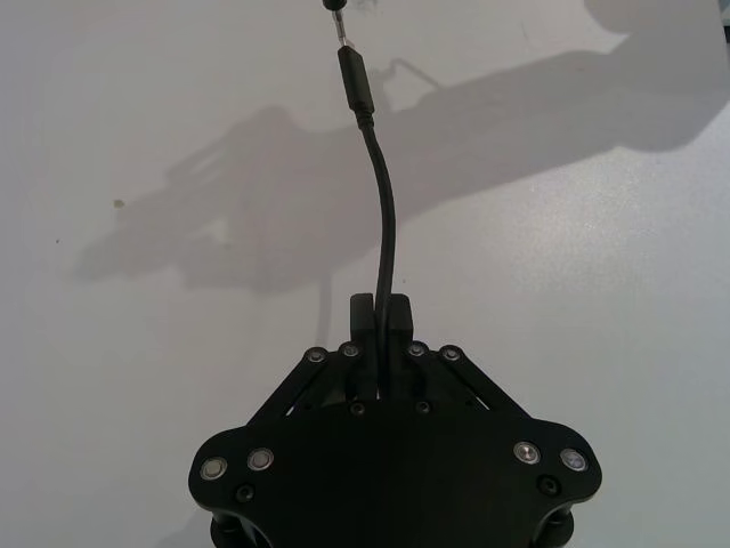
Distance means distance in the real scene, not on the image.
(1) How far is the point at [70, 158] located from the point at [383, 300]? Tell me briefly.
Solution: It comes to 25.9 cm.
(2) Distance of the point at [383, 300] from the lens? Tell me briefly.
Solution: It's 16.5 cm away.
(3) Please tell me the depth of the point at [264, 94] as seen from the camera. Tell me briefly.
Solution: The point at [264, 94] sits about 30.1 cm away.
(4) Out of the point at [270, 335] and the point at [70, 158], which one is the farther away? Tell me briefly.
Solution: It would be the point at [70, 158].
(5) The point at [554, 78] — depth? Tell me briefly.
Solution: Roughly 27.6 cm from the viewpoint.
